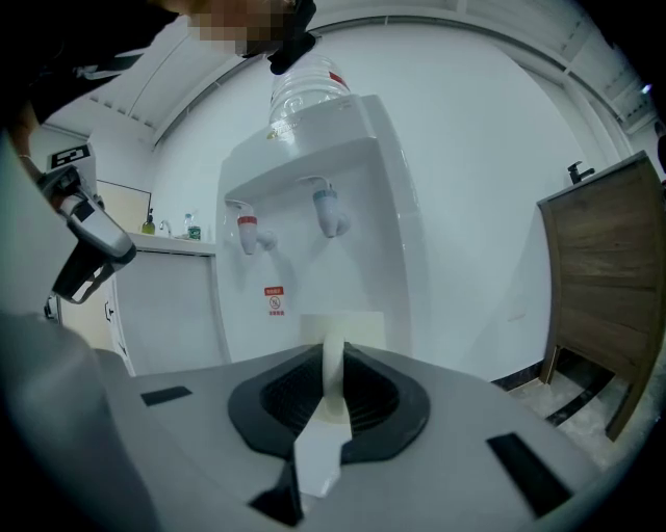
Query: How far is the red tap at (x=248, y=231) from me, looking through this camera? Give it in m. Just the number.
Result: 0.181
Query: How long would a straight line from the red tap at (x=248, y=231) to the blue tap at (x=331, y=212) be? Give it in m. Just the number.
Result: 0.109
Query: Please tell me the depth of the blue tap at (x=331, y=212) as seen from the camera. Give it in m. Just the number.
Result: 0.153
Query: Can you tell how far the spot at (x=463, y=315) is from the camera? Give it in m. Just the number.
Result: 0.381
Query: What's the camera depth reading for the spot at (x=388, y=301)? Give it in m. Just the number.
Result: 0.172
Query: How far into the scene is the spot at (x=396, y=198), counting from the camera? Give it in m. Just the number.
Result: 0.154
